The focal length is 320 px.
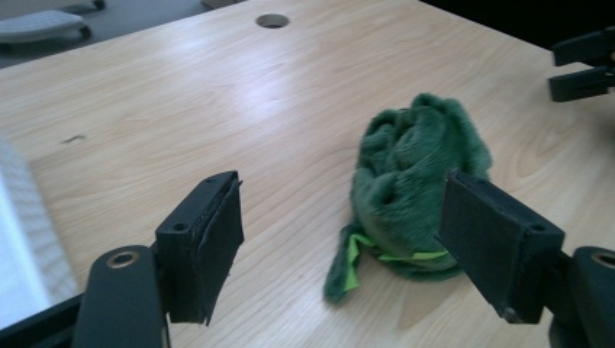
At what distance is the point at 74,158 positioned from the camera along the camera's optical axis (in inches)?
10.53

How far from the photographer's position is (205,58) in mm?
379

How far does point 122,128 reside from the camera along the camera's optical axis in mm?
294

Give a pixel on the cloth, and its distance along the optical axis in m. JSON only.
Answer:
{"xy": [412, 174], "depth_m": 0.175}

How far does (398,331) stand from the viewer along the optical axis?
0.611ft

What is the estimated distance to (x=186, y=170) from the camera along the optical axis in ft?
0.86

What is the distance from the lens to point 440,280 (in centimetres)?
20.7

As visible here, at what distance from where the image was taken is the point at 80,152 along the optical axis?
0.27 m

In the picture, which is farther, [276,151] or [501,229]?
[276,151]

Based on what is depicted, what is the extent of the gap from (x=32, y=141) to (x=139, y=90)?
0.11 metres

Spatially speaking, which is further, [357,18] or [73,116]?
[357,18]

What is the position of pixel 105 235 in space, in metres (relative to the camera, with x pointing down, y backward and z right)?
(0.044, -0.221, -0.143)

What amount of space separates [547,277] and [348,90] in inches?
11.87

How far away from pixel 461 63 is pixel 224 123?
30.7 cm

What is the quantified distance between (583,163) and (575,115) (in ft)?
0.25

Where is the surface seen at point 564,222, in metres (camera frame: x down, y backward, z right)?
(0.038, -0.242, 0.202)

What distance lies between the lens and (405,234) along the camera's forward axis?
0.587ft

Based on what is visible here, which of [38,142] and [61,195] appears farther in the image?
[38,142]
